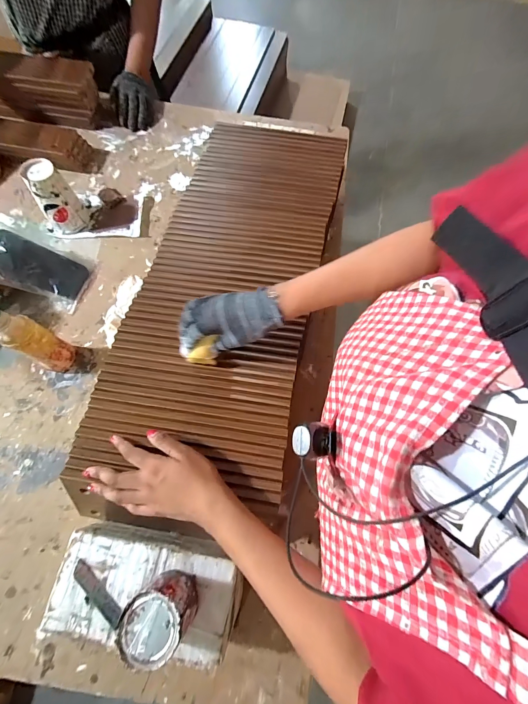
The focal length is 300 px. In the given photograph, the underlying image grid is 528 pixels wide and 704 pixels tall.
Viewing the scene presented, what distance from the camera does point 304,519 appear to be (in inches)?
19.39

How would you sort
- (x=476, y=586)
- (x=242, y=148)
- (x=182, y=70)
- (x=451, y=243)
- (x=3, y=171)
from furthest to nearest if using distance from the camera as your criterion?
1. (x=182, y=70)
2. (x=3, y=171)
3. (x=242, y=148)
4. (x=451, y=243)
5. (x=476, y=586)

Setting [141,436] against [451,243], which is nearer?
[451,243]

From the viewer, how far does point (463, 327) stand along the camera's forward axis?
19.3 cm

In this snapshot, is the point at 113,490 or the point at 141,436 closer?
the point at 113,490

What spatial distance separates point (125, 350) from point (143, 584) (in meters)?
0.32

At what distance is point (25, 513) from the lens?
48.6 cm

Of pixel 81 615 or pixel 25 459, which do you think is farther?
pixel 25 459

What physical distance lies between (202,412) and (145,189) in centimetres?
61.9

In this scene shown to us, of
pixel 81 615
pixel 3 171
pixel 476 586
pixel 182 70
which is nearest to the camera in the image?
pixel 476 586

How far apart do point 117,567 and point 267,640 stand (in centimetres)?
24.2

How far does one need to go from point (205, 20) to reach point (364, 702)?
3076mm

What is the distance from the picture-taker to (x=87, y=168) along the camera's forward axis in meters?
0.78

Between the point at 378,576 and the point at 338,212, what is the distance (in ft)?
2.45

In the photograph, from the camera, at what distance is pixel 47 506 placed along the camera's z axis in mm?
490

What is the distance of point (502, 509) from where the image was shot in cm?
14.9

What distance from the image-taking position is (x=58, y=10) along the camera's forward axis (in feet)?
2.42

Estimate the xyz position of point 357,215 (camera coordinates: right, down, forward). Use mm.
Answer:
(622, -912, 2015)

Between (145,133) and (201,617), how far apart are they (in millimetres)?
1049

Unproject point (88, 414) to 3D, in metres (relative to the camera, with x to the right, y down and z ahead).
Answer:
(-0.259, 0.092, 0.446)

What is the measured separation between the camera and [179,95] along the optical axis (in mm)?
1873

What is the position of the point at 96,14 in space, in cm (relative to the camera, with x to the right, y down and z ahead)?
(-43.0, -86.3, 77.5)

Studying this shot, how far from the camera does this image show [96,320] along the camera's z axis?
2.049 ft
